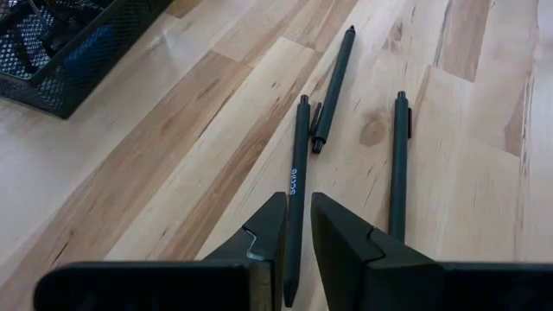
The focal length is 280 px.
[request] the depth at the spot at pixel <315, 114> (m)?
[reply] ~0.217 m.
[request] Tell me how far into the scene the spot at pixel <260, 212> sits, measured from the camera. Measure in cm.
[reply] ~8.5 cm.
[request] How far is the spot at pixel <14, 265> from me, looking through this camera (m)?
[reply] ~0.151 m.
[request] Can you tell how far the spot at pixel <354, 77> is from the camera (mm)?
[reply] ~243 mm.
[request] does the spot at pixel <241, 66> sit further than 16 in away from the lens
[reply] No.
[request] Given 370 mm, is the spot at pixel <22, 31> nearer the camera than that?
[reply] Yes.
